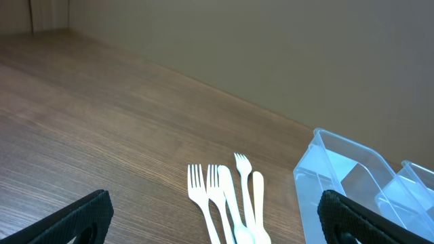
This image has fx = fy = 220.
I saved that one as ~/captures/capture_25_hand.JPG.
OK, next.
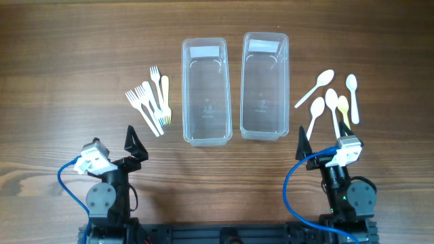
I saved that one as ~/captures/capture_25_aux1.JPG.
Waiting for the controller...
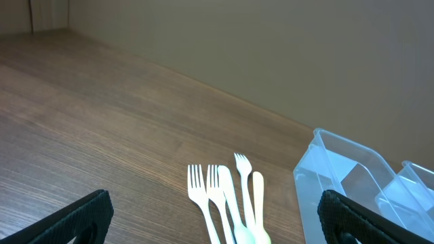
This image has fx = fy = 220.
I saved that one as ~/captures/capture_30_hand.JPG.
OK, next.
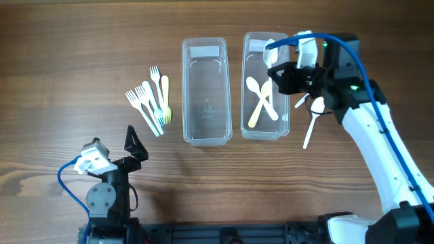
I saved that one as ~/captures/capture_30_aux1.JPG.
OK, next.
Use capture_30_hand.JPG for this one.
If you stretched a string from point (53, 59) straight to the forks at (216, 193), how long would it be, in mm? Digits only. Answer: 444
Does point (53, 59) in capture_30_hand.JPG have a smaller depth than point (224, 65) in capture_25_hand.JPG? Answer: Yes.
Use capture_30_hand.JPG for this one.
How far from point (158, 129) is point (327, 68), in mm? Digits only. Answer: 428
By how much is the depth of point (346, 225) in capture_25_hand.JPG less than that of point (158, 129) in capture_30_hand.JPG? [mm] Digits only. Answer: 316
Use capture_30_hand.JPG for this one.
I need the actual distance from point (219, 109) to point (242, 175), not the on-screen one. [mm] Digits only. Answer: 209
